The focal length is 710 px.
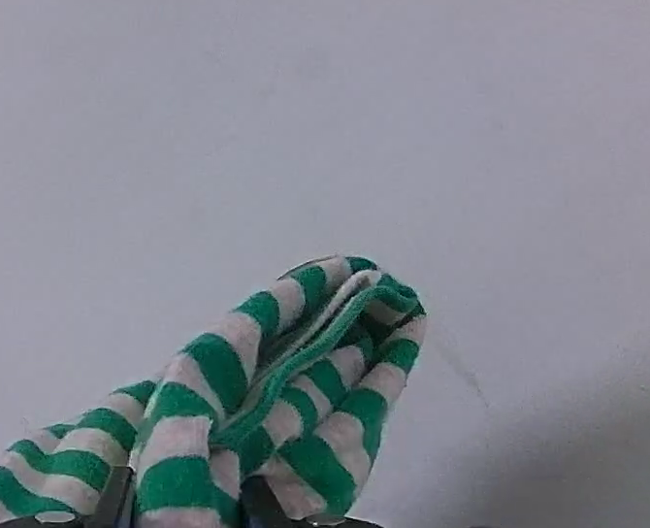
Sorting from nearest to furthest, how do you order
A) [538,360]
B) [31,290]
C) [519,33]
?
[519,33], [538,360], [31,290]

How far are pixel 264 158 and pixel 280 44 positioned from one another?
0.057 meters

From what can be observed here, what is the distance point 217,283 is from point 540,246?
6.73 inches

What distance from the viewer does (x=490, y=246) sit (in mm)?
335

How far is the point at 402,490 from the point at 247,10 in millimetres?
271

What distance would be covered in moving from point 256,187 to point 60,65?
128 millimetres

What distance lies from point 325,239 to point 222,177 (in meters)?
0.060

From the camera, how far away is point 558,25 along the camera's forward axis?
28.5cm

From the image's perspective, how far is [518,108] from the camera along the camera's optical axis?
1.002 feet

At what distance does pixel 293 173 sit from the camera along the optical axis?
0.351 m

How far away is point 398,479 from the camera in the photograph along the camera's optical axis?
401 mm

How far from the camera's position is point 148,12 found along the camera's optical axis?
0.338 meters

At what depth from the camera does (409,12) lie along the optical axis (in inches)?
11.91

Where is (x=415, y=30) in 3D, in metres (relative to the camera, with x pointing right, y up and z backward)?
(0.042, 0.101, -0.305)

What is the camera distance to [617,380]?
339 mm

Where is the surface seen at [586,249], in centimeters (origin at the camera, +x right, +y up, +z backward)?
(12.1, 0.8, -32.1)

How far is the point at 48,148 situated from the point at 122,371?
146 mm

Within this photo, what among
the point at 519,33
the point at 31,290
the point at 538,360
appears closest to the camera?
the point at 519,33

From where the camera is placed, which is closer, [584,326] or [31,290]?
[584,326]

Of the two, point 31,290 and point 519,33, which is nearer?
point 519,33

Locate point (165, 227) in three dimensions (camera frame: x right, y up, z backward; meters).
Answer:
(-0.085, 0.020, -0.385)

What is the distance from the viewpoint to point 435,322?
1.177 ft
